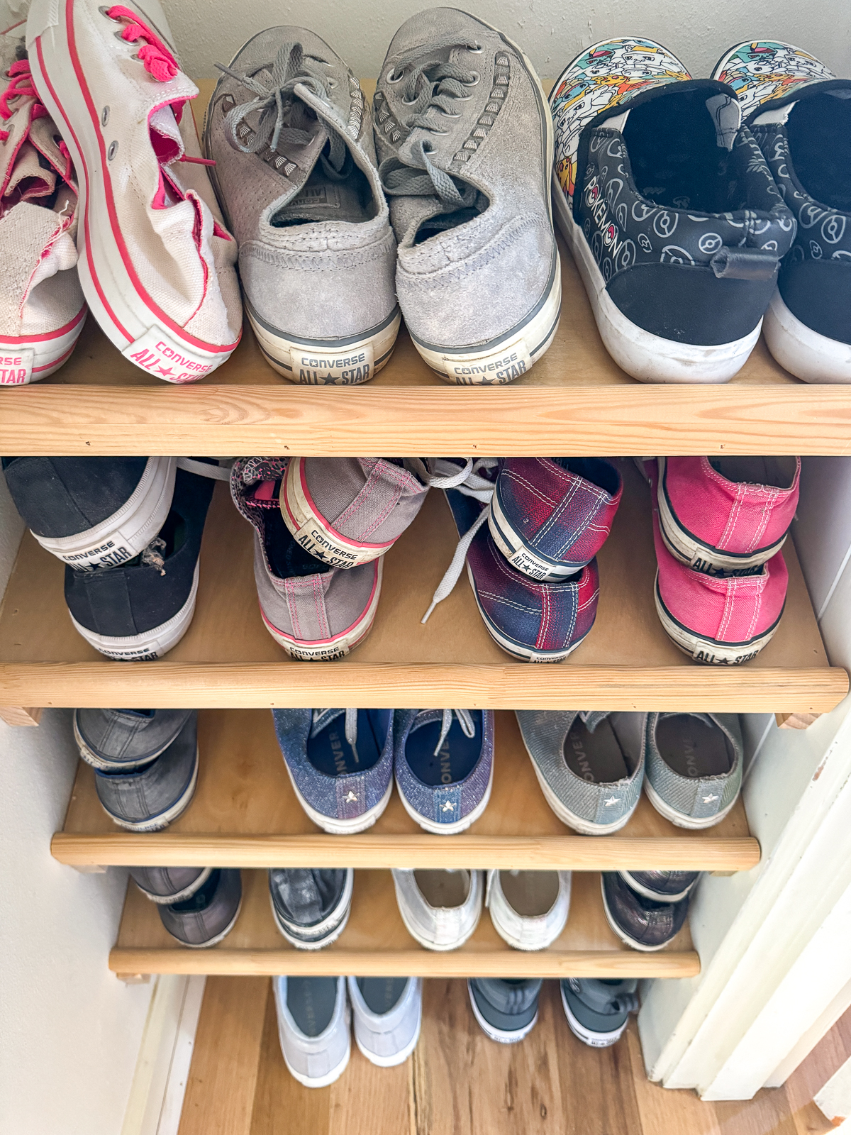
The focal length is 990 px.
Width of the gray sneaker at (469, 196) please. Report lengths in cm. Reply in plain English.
It measures about 8.9 cm.

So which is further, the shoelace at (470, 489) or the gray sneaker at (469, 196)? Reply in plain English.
The shoelace is farther.

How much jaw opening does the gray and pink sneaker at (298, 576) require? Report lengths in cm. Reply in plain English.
8.7 cm wide.

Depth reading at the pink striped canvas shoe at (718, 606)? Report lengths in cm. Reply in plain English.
I'd estimate 65.2 cm.

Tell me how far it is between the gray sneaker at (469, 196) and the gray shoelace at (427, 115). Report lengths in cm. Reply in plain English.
I get 6.4 cm.

